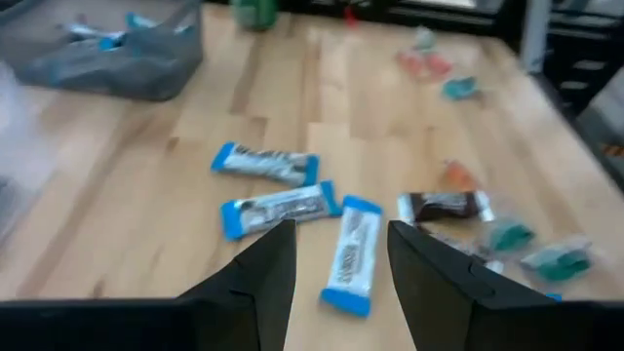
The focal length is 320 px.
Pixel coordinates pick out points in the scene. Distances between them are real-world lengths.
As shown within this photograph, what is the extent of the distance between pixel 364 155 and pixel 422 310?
240mm

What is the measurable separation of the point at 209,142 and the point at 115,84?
0.122 meters

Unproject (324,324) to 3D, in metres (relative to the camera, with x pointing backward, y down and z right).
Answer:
(-0.205, 0.095, 0.006)

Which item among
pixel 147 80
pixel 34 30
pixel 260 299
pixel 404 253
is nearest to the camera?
pixel 260 299

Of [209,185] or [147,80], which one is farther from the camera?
[147,80]

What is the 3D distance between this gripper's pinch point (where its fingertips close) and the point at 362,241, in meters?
0.134

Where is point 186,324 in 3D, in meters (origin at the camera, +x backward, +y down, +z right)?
(-0.035, 0.016, -0.014)

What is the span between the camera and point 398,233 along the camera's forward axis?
0.094 metres

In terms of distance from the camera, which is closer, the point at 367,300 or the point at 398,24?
the point at 367,300

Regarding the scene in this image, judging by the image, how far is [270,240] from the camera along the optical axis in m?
0.087

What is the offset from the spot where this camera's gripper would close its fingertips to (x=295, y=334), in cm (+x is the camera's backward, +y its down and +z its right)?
(-8.9, 8.0, -2.2)

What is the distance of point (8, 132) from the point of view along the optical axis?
285 millimetres

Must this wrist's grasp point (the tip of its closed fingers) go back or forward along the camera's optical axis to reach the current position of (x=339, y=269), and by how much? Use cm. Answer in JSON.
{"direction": "forward", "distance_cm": 11.1}

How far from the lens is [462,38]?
0.520 m

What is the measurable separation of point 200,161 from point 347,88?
200 mm

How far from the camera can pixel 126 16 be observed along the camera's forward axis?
1.341ft

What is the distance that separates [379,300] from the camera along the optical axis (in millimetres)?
218

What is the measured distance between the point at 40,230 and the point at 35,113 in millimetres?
147

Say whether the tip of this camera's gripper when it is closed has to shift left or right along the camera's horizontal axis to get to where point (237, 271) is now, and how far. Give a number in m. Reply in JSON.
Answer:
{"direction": "left", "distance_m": 0.027}

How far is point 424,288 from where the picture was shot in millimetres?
78

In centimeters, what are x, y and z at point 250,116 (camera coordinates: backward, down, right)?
(-33.3, -6.5, -6.8)

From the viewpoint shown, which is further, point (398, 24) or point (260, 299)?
point (398, 24)

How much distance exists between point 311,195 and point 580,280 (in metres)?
0.220

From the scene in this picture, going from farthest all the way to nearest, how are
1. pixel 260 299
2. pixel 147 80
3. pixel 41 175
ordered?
1. pixel 147 80
2. pixel 41 175
3. pixel 260 299

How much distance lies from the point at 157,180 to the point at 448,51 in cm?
44.7

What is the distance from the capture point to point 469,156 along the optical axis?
327 mm

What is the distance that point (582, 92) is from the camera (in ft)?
1.944
